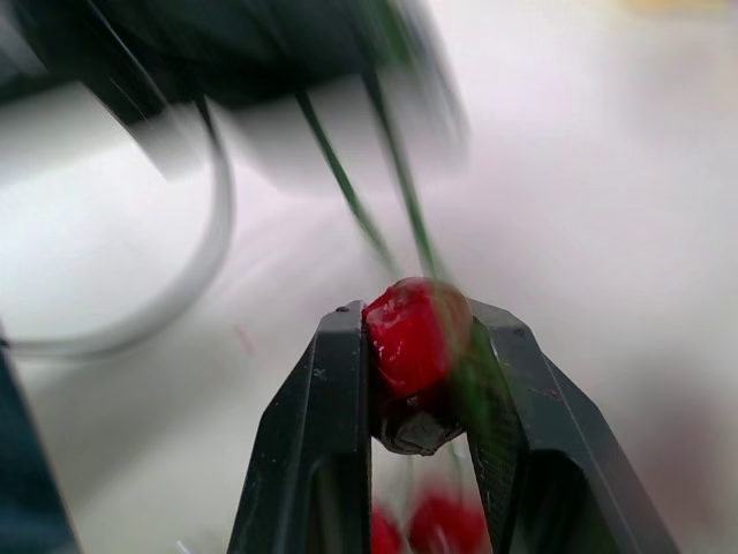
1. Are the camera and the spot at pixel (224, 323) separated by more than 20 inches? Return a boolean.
false
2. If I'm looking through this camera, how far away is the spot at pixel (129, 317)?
12 inches
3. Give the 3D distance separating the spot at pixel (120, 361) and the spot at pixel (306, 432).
10 inches
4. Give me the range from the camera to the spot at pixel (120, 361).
11 inches
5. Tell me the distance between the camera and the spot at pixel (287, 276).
11 inches
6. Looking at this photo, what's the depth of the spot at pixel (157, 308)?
11 inches
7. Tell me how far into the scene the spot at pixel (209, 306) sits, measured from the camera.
11 inches
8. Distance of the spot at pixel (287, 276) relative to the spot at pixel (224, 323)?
2 inches
